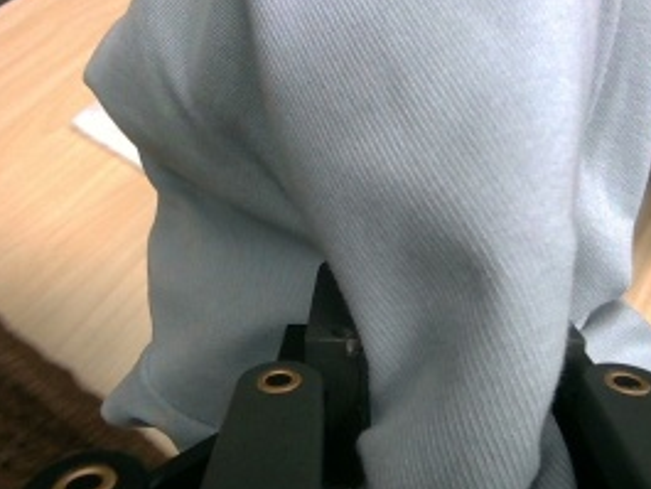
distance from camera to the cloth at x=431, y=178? approximately 7.3 cm
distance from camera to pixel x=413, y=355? approximately 7.8 cm
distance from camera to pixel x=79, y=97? approximately 40.9 cm
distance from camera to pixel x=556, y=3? approximately 7.2 cm
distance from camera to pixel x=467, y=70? approximately 7.2 cm
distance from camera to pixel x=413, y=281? approximately 7.7 cm
